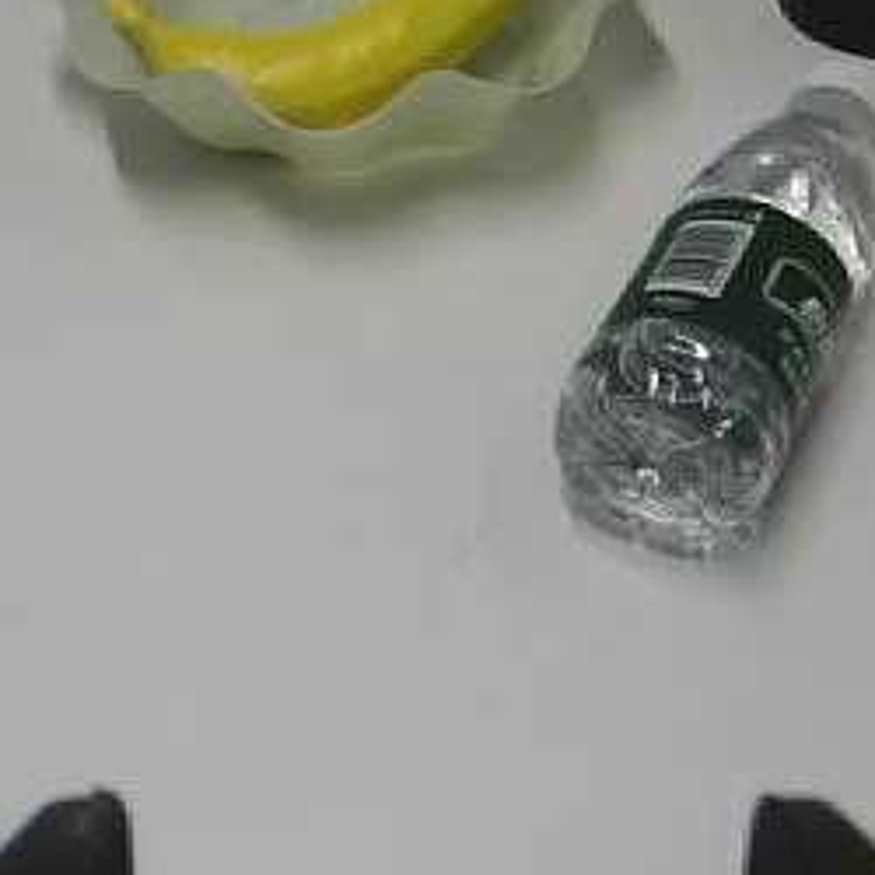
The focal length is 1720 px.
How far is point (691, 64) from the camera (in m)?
0.60
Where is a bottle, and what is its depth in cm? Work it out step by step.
Pixel: (691, 390)
Edge pixels: (647, 260), (837, 348)
Size in the image = √((837 − 647)² + (348 − 260)²) = 209 px
Actual size ≈ 5.5 cm
Distance from the camera = focal length × actual size ÷ size in the image = 1720 × 5.5 ÷ 209 = 45.3 cm
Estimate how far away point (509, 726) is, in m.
0.42
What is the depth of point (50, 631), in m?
0.44
